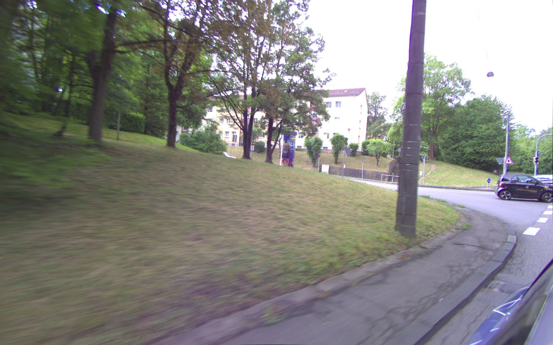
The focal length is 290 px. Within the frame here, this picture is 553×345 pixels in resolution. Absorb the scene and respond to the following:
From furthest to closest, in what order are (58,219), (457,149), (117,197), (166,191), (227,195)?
(457,149), (227,195), (166,191), (117,197), (58,219)

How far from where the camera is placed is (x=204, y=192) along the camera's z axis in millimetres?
6068

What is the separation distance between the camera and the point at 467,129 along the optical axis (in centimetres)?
5266

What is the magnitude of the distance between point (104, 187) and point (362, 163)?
41.8 meters

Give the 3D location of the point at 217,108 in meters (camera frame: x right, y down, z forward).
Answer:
(-5.10, -5.38, 26.43)

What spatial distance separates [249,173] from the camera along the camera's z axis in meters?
9.88

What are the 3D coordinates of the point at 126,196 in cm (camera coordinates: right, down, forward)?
(-255, 46, 499)

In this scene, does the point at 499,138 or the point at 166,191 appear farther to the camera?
the point at 499,138

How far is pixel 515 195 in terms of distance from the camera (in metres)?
16.7

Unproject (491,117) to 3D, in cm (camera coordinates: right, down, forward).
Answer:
(4061, -921, 5303)

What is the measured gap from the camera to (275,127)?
69.8 feet

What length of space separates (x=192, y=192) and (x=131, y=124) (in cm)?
2227

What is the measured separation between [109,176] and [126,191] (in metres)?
1.22

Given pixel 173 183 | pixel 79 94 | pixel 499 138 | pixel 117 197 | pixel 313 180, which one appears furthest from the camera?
pixel 499 138

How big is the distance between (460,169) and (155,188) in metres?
53.1

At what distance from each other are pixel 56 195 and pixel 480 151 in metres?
61.5

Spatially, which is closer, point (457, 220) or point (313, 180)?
point (457, 220)

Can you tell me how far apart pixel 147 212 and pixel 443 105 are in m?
60.1

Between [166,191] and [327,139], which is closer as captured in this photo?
[166,191]

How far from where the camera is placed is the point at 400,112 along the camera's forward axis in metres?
58.3

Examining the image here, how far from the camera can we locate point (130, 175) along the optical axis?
6.49 m

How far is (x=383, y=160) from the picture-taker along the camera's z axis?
143 ft

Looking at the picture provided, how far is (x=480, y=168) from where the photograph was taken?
167 feet
